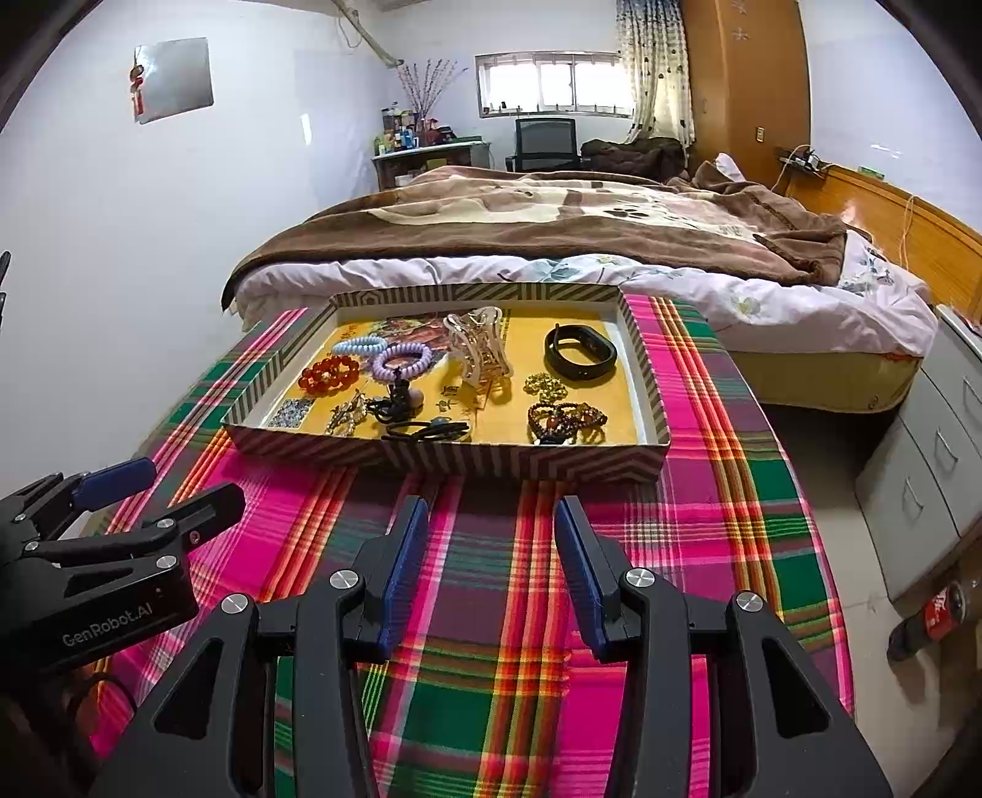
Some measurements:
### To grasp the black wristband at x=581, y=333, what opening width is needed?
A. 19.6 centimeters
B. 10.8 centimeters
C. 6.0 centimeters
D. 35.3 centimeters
C

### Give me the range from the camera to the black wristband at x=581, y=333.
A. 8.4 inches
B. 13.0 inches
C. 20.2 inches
B

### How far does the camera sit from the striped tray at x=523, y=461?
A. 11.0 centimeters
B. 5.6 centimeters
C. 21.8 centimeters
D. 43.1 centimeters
C

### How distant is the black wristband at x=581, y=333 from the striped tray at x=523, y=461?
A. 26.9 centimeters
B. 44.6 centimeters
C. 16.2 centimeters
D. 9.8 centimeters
C

